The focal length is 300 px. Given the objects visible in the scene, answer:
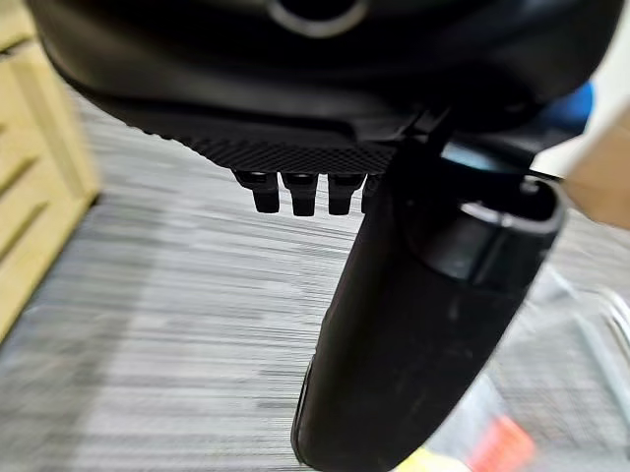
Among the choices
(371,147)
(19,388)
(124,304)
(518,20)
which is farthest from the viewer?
(124,304)

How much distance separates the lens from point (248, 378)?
68.2 cm

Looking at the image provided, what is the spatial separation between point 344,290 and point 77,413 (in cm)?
73.7

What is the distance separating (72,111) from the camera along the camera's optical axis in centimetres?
68.1

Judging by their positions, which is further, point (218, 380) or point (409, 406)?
point (218, 380)

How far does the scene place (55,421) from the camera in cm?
53.1

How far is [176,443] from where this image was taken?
1.848 feet

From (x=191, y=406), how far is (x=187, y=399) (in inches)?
0.66

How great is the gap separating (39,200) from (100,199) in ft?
1.014

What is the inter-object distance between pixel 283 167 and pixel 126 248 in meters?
0.904

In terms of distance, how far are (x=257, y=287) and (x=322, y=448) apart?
2.596ft

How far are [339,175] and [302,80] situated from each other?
3.72 inches

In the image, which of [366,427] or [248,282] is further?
[248,282]

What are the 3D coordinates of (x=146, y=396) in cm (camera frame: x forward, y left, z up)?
(60.0, 36.7, -29.9)

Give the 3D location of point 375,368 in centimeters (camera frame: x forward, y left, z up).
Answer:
(6.2, -1.0, -2.5)

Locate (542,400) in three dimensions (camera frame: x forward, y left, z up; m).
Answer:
(0.836, -0.596, -0.428)

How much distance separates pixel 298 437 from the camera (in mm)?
95

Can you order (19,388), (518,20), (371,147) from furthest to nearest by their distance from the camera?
(19,388) > (371,147) > (518,20)

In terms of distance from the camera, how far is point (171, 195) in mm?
992

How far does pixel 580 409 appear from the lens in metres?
0.847

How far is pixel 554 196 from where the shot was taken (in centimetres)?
5.3

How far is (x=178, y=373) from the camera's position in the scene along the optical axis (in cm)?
64.7

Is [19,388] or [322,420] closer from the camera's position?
[322,420]
